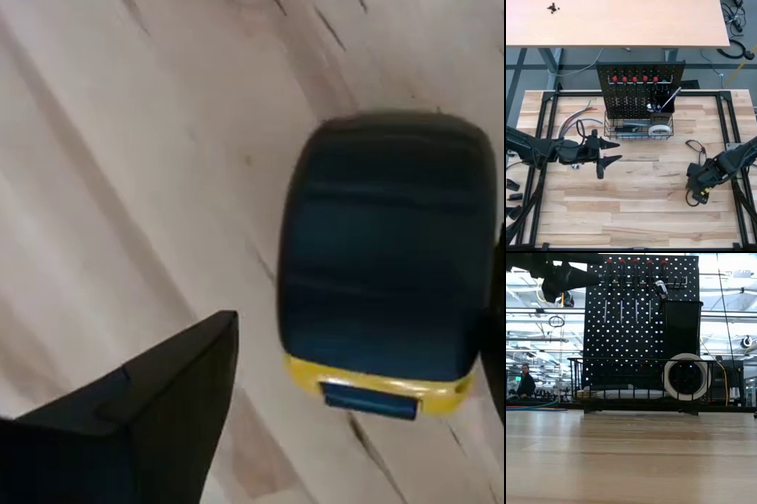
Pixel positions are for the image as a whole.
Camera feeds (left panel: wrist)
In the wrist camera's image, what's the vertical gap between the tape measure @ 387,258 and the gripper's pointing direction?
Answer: 1.8 centimetres up.
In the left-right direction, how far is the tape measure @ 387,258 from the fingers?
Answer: 0.4 centimetres to the right.
